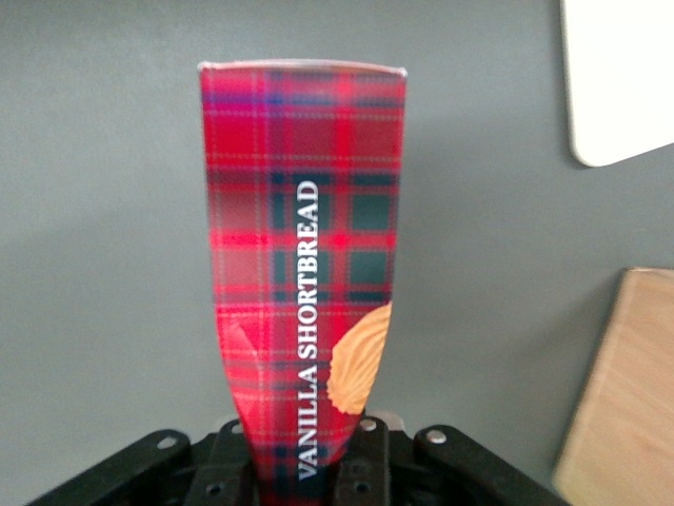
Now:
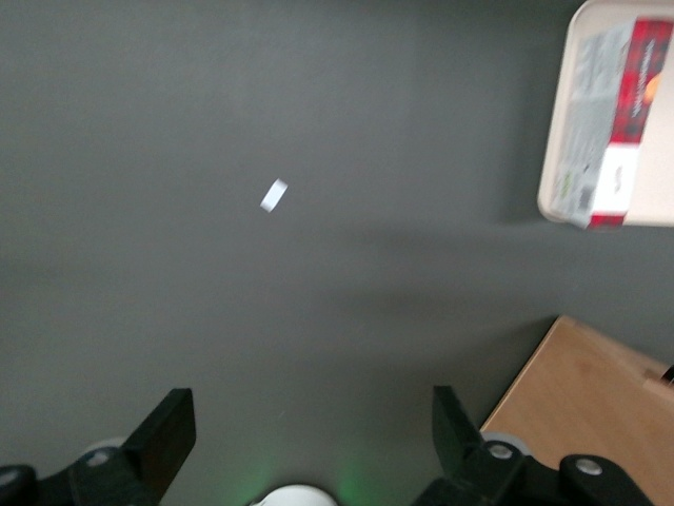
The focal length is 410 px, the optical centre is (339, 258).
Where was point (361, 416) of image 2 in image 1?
hidden
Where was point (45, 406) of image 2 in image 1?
out of view
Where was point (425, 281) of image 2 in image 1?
[474, 289]
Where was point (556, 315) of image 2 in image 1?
[625, 268]
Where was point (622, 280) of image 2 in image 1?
out of view
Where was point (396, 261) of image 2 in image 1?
[434, 281]
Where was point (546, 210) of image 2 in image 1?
[584, 159]
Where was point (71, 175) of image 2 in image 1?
[3, 336]
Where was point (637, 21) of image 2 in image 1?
out of view
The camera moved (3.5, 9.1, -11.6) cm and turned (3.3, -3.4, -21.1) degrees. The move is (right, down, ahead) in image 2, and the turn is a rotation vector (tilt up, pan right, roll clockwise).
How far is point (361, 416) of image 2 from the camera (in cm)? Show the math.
In image 1: hidden, so can't triangulate
Estimated depth ≈ 65.7 cm
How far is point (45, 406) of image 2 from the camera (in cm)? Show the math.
In image 1: out of view, so can't triangulate
Estimated depth ≈ 65.6 cm
